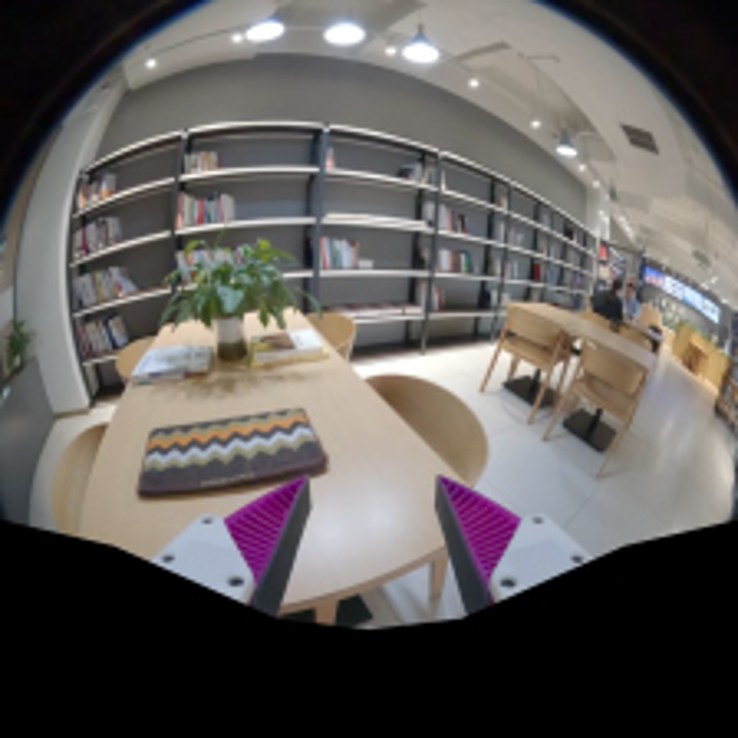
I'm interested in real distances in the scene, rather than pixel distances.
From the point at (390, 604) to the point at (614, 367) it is 5 feet.
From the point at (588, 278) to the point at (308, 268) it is 17 feet.
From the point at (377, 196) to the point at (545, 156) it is 10 feet.
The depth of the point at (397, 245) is 8 feet.
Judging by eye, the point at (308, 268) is 7 feet from the camera.
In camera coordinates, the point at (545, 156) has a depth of 9 feet.
